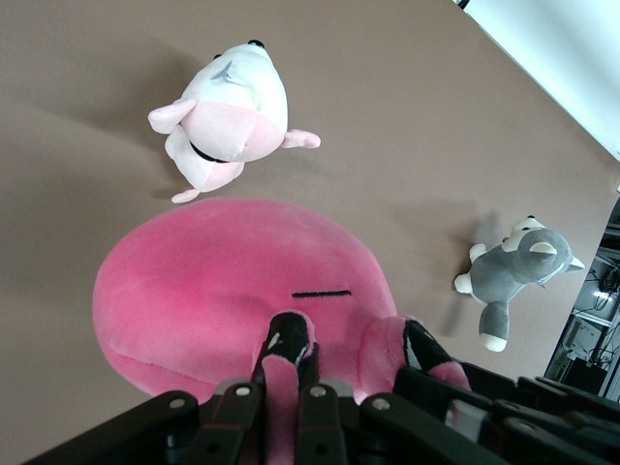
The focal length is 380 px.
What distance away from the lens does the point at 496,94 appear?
706mm

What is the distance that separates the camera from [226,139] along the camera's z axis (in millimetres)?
341

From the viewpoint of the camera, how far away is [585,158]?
902 millimetres

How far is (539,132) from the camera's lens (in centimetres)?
79.3

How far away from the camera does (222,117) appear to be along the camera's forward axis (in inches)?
12.88

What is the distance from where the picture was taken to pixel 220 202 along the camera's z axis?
0.666 ft

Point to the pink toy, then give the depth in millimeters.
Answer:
(223, 281), 176 millimeters

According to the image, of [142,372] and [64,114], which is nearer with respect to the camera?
[142,372]

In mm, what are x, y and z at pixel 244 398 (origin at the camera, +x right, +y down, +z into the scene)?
(-21, 49, 114)

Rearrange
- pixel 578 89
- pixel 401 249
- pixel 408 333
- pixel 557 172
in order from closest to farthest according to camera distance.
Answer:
pixel 408 333 → pixel 401 249 → pixel 578 89 → pixel 557 172

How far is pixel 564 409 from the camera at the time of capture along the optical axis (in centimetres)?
16.6

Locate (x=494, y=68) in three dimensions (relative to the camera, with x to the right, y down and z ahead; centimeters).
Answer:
(33.5, -31.1, 68.8)

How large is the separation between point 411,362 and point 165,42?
443 mm

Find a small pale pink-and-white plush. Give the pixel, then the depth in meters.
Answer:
(228, 116), 0.327 meters

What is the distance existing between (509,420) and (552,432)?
0.024 m

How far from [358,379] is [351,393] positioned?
0.038 meters

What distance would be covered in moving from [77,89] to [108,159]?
77mm

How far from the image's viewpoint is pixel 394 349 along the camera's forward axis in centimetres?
15.2

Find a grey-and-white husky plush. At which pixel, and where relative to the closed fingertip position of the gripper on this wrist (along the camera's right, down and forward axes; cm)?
(518, 271), offset (39.5, 0.3, 53.3)

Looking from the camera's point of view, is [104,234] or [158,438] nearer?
[158,438]
